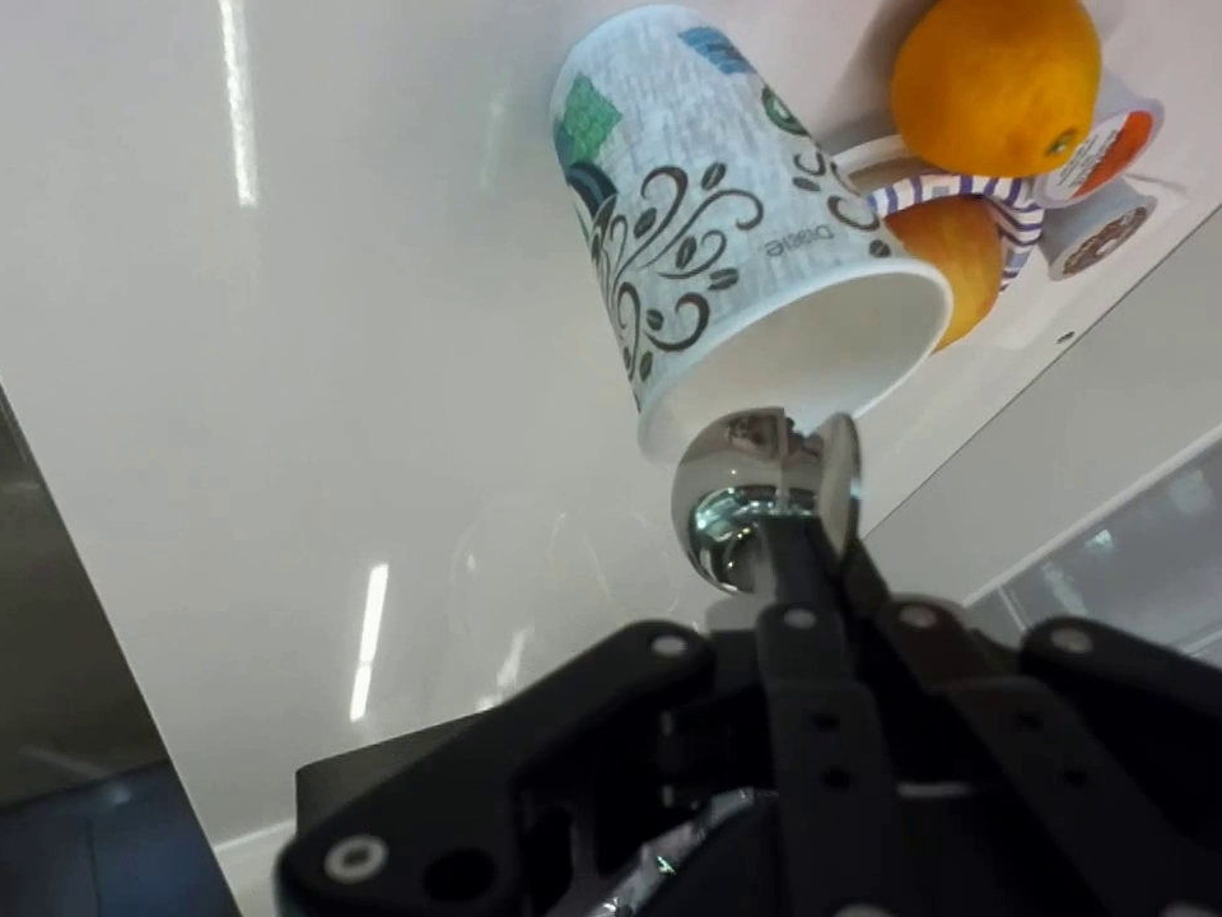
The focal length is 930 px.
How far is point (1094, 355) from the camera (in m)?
0.59
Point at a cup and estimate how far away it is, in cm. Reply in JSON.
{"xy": [792, 265], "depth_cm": 20.6}
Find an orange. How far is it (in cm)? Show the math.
Position in the image: (996, 78)
Opposite edges: (890, 88), (1097, 88)
Size in the image = 1097 - 890 = 207 px
True size ≈ 6.1 cm
Distance = focal length × true size / size in the image = 930 × 6.1 / 207 = 27.4 cm
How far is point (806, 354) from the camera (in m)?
0.27
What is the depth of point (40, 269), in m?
0.26
